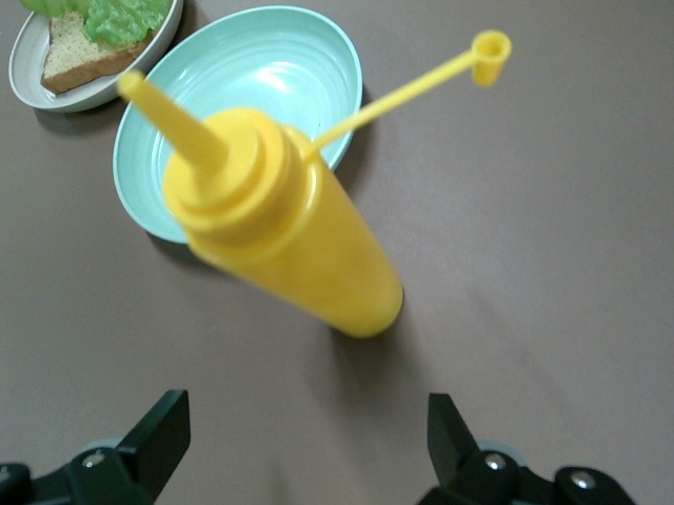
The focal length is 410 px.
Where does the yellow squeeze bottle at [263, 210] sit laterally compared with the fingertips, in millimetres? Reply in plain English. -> Roughly 9 mm to the left for the yellow squeeze bottle at [263, 210].
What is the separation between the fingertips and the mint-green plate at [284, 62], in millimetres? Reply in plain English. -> 262 mm, roughly.
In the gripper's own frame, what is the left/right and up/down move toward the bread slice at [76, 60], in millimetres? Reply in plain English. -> To center the bread slice at [76, 60] on the tool axis, the gripper moves 236 mm to the left and 216 mm up.
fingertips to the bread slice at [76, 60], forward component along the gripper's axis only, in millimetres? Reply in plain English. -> That'd be 246 mm.
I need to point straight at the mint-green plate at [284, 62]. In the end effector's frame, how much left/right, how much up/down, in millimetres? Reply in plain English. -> To center the mint-green plate at [284, 62] on the tool axis, the gripper moves 30 mm to the left and 191 mm up.
